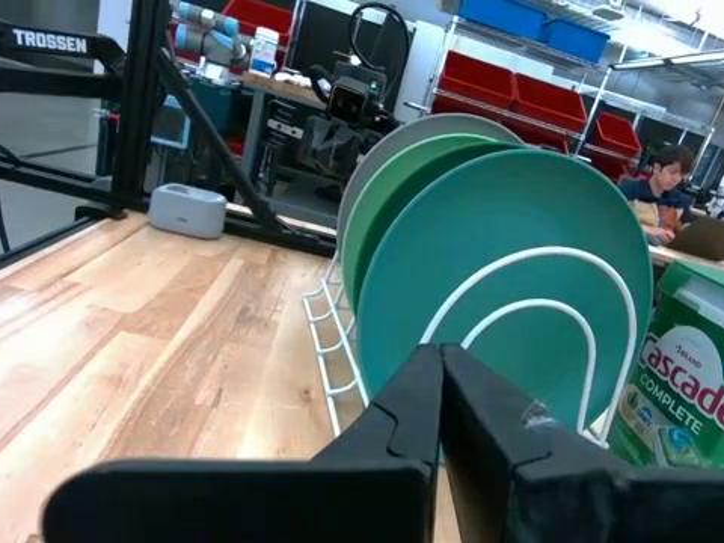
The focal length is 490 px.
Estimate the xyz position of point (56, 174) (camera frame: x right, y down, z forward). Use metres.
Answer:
(-0.466, -0.149, 0.769)

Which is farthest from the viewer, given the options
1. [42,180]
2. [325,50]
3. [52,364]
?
[325,50]

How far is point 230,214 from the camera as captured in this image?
2.600 ft

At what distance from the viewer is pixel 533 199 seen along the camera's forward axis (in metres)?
0.295

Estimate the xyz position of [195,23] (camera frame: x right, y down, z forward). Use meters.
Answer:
(-0.788, -1.179, 2.359)

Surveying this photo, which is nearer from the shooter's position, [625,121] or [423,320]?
[423,320]

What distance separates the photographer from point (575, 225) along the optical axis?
29.8 cm

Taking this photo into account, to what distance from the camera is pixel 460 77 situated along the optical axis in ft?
11.168

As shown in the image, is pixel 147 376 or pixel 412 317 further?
pixel 147 376

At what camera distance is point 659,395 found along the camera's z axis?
1.285ft

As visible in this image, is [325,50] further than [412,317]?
Yes

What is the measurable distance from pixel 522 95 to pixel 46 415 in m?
3.626

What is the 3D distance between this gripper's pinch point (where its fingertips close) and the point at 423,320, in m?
0.191

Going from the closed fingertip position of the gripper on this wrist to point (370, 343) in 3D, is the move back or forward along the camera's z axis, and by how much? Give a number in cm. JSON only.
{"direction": "forward", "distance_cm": 18.6}

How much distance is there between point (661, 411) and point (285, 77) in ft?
7.953

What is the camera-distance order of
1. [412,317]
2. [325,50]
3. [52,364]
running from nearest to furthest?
1. [412,317]
2. [52,364]
3. [325,50]

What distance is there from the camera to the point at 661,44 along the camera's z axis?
165.57 inches

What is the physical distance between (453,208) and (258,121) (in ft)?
7.964

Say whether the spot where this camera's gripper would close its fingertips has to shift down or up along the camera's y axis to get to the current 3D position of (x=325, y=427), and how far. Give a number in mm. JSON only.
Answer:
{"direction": "down", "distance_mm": 105}

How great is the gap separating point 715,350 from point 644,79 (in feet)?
16.606

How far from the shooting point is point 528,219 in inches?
11.66

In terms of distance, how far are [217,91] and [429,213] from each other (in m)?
2.320

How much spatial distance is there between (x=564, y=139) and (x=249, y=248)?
3343mm

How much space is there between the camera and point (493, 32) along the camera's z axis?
127.69 inches

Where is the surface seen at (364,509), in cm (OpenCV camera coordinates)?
(0.0, 1.7, 3.5)

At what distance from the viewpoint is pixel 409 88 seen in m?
4.139

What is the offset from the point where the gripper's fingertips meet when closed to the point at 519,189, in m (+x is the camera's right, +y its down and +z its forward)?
(0.080, -0.069, 0.185)
